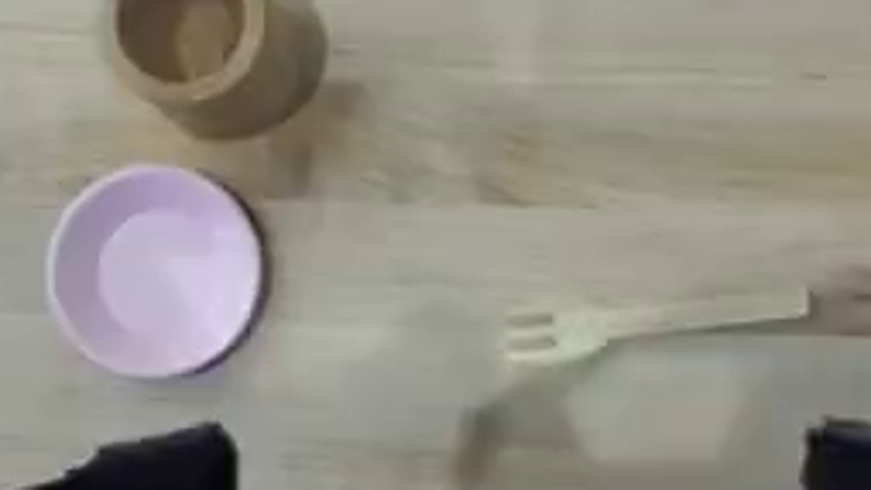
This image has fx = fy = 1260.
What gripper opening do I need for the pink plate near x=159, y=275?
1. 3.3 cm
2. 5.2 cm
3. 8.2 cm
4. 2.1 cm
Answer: 3
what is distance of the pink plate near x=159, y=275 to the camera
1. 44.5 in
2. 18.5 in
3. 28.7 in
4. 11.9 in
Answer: 2
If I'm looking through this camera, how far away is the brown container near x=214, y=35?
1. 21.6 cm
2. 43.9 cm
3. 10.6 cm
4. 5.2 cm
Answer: 2
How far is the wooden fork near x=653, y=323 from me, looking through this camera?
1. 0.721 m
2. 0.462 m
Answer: 2
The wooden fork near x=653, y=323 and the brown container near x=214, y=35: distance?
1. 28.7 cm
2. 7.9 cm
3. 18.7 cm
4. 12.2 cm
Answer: 3
